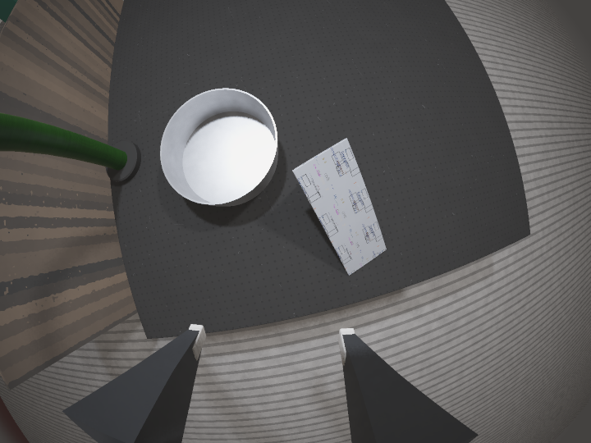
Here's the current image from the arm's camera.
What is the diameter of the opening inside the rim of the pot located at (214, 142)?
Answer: Approx. 0.189 m.
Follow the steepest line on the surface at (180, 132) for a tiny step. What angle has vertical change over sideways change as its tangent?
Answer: Approx. 88 deg.
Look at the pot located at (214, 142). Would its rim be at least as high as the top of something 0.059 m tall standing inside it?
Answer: Yes.
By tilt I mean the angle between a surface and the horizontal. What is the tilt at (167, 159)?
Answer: Approx. 89 deg.
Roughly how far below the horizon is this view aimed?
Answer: Approx. 88 deg.
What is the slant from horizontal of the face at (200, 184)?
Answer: Approx. 0 deg.
